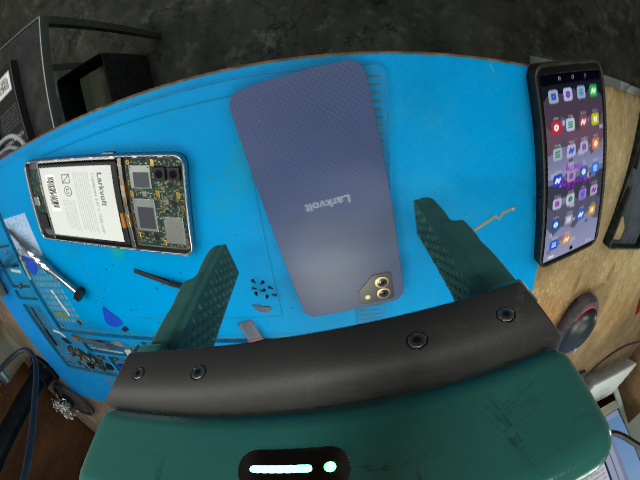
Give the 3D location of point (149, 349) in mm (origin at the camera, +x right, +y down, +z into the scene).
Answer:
(-59, 38, 86)

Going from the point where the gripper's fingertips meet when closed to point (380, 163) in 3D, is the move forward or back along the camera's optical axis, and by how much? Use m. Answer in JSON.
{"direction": "forward", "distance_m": 0.020}

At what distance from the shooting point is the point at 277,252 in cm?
20.9

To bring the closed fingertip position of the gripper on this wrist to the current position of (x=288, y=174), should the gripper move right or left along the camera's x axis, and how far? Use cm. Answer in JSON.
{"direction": "left", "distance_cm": 1.9}

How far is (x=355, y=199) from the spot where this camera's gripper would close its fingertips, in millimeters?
46

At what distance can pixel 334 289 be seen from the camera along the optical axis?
8.64 inches

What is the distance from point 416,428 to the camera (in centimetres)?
4.0

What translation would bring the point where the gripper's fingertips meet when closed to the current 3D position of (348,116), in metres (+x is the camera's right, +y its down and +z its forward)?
(0.016, -0.069, 0.006)

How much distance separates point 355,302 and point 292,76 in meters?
0.165

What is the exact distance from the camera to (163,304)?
0.236m

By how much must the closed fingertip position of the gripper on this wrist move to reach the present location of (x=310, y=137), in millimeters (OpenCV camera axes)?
(-6, -58, 12)

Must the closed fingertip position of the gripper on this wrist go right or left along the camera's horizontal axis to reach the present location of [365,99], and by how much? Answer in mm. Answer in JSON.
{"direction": "right", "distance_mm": 25}

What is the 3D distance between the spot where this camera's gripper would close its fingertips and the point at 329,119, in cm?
6.8

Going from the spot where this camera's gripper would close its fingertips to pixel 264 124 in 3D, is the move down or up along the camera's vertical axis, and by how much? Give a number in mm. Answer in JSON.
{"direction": "up", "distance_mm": 66}

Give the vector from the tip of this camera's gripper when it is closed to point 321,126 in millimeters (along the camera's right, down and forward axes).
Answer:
(0, -64, 9)

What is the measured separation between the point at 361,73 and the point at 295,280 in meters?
0.146

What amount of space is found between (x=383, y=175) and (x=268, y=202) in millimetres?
73

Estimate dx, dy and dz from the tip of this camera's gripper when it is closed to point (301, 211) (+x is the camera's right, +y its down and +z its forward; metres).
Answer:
(-0.012, -0.017, 0.035)

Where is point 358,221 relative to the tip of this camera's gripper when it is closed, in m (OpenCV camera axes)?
(0.025, -0.011, 0.039)

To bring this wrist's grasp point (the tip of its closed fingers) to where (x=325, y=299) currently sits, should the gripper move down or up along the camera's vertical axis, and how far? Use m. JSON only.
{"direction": "down", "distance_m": 0.046}
